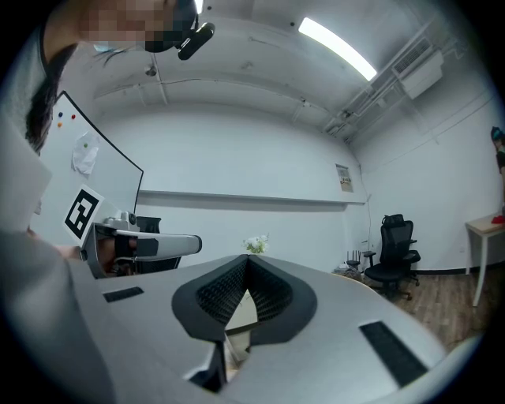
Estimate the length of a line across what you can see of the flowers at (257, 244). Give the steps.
True span: about 14.4 cm
Opposite edges: (243, 244), (267, 244)
Apparent span = 267 - 243 = 24 px
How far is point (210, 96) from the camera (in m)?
1.56
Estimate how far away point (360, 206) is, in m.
1.93
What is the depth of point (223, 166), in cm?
139.4
